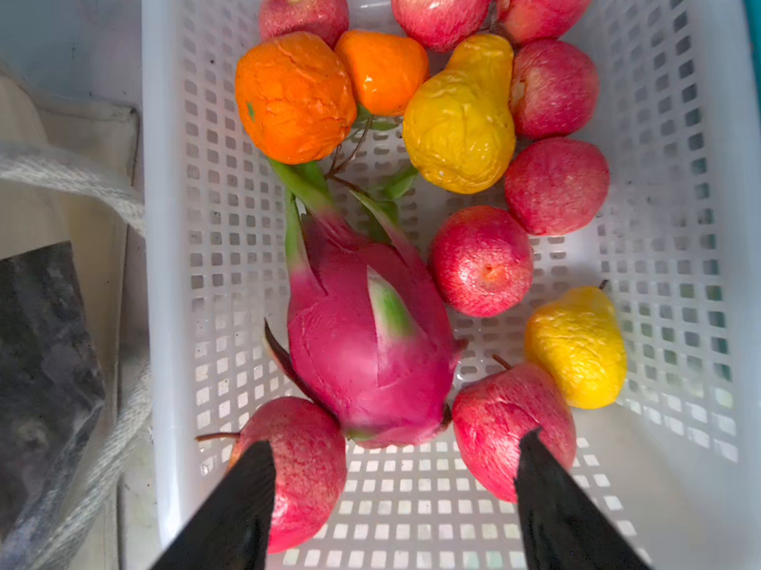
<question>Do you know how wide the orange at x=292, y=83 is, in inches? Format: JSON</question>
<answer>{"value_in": 2.5}</answer>
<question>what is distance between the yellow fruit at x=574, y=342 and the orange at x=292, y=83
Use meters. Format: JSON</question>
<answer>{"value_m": 0.191}</answer>
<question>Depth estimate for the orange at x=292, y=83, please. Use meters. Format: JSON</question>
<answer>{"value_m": 0.205}</answer>
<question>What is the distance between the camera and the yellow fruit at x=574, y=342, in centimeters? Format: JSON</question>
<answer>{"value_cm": 21.3}</answer>
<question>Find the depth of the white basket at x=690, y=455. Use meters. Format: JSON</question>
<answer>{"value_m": 0.188}</answer>
